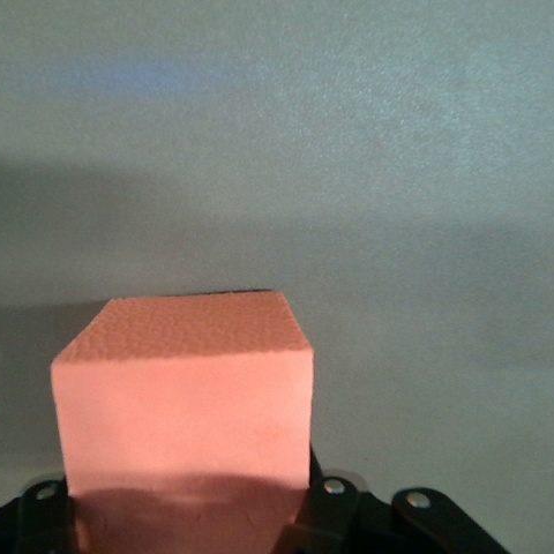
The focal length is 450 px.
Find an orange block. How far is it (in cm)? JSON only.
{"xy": [184, 391], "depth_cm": 10.1}
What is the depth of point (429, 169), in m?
0.15
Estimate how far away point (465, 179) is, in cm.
15.7
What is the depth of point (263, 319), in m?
0.13
